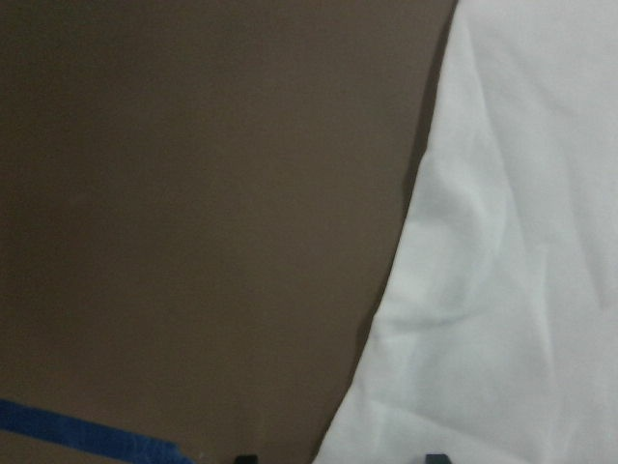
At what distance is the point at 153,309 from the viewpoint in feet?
0.500

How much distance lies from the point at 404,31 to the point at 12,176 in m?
0.144

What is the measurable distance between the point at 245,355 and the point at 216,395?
0.055 feet

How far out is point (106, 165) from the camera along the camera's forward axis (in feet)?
0.506

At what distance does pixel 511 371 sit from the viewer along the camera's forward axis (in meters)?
0.151

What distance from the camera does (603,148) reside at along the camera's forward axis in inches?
6.03

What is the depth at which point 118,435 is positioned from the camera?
0.151m

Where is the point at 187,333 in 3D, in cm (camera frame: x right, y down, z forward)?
(-4.1, 3.3, 15.2)

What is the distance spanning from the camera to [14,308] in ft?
0.500

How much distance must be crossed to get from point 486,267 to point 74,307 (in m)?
0.140

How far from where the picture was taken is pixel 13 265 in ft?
0.502

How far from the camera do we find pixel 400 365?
15.1 centimetres

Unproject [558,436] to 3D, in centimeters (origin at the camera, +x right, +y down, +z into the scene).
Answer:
(8.4, 6.8, 15.1)

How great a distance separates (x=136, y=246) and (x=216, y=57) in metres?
0.071

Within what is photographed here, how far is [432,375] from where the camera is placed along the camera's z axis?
151 mm

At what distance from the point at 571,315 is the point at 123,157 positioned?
16.2 centimetres

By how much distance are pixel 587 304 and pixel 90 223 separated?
0.171 metres

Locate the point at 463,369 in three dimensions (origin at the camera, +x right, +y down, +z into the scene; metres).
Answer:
(0.052, 0.045, 0.151)
